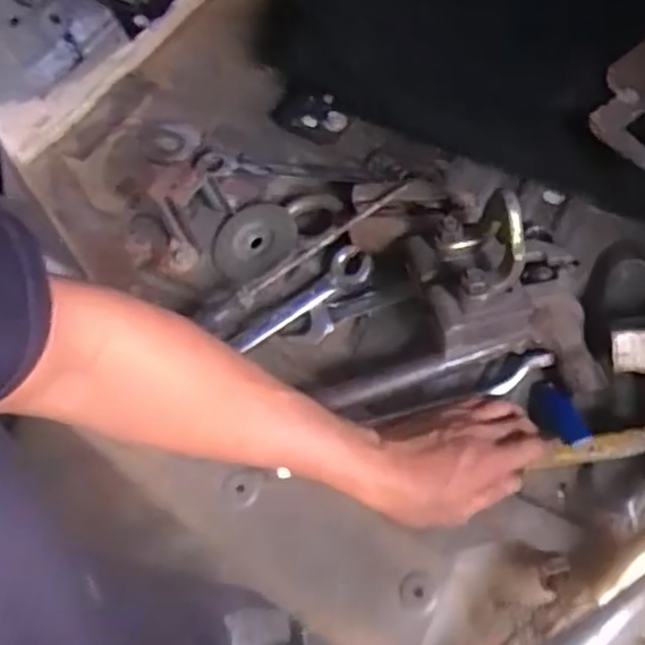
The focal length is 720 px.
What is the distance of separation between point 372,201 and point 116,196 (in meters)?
0.305

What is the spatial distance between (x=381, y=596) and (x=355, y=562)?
0.033 meters

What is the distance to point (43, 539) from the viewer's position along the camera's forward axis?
0.362 meters

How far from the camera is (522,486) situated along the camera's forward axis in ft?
1.980

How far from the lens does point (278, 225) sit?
2.465 ft

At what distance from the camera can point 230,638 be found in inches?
24.71

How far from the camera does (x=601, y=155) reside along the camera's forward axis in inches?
26.16

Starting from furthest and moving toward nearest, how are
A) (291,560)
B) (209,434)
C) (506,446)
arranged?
1. (291,560)
2. (506,446)
3. (209,434)

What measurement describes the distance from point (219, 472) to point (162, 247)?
0.238 metres

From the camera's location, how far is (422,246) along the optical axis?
2.158ft

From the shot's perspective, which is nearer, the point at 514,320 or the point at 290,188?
the point at 514,320

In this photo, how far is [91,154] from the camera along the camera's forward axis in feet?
2.778

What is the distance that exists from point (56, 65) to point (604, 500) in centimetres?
71.4

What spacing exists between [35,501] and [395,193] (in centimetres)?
42.7

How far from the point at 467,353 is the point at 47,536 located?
0.363 meters

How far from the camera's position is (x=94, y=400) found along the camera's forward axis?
48.7 centimetres

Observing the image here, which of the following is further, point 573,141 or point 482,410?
point 573,141

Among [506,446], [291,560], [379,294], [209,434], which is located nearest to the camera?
[209,434]

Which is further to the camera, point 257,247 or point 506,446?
point 257,247

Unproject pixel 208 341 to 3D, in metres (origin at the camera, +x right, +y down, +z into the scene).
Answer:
(-0.066, 0.007, 0.496)

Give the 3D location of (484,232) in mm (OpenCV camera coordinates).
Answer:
(144, -80, 616)

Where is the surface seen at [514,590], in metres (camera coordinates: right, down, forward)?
(0.158, 0.207, 0.596)

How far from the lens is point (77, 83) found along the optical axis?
0.849 meters
